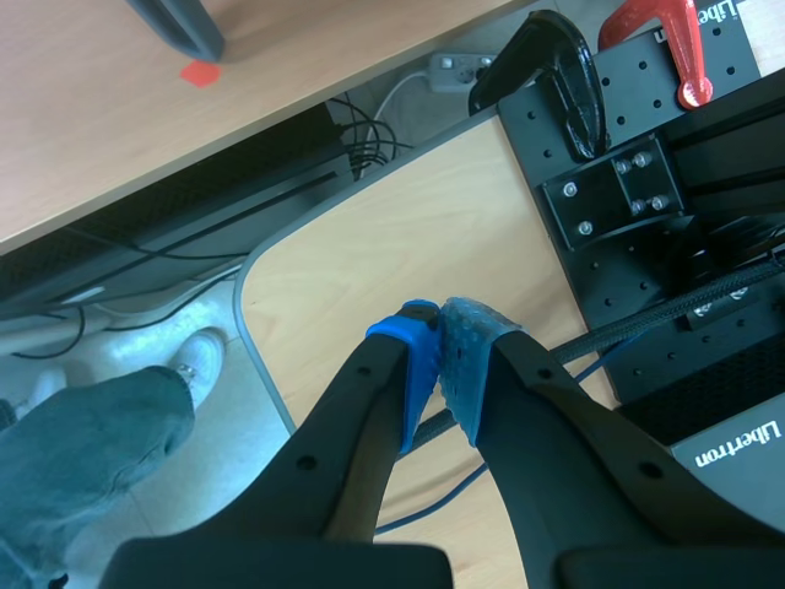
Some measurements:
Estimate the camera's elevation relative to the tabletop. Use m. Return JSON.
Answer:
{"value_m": 0.361}
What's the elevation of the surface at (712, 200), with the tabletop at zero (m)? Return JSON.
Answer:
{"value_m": 0.086}
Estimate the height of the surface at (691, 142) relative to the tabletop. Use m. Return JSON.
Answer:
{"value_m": 0.085}
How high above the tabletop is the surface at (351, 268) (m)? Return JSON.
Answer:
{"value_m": 0.000}
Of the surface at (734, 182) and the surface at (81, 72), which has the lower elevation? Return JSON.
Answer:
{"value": "surface at (81, 72)"}
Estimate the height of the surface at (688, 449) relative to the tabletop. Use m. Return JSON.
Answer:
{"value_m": 0.062}
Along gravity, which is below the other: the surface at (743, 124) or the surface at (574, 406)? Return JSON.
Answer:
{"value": "surface at (743, 124)"}
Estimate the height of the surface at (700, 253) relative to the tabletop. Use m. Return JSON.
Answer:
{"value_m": 0.040}
